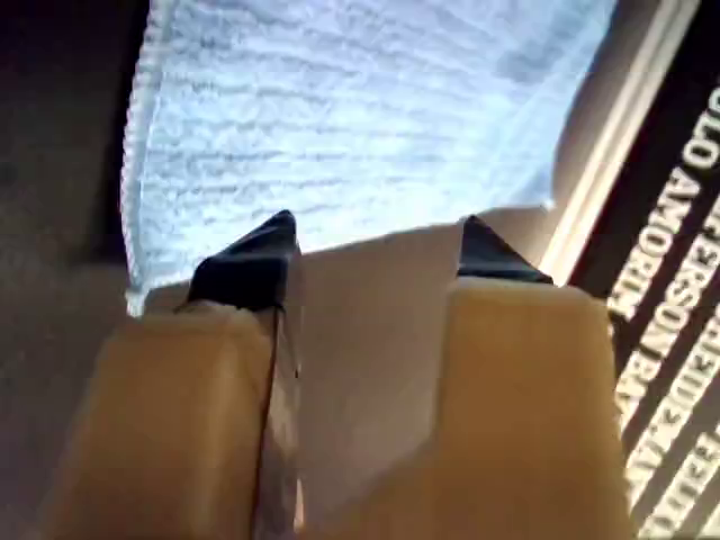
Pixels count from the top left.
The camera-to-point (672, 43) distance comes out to 49.9 cm.
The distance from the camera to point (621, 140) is 53.2 cm.
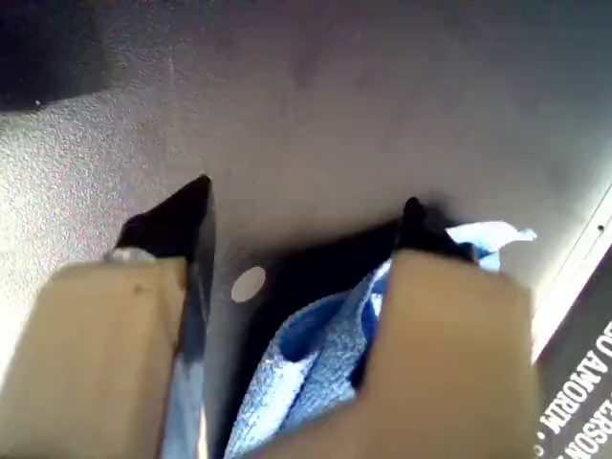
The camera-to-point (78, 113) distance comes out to 16.0 cm.
